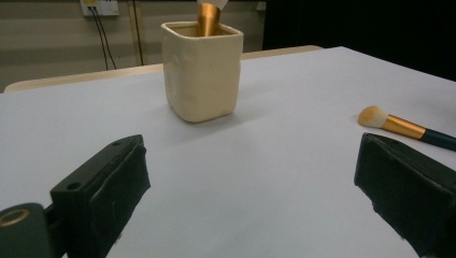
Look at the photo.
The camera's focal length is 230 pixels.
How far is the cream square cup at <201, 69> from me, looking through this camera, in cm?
25.7 cm.
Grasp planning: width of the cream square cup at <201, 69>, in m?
0.093 m.
